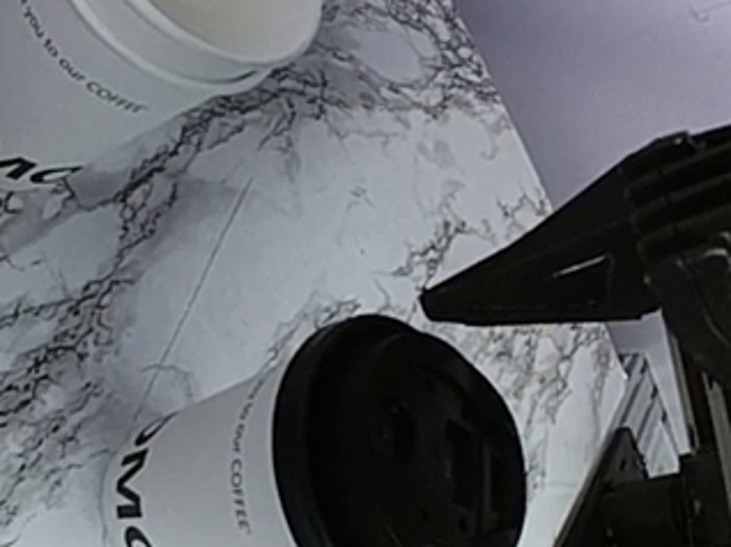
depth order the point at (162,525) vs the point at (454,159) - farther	The point at (454,159).
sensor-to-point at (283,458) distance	183 mm.
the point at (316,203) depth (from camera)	403 mm.
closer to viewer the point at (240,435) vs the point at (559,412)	The point at (240,435).
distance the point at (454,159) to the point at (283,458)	381 mm.
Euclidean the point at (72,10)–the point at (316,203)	232 mm.
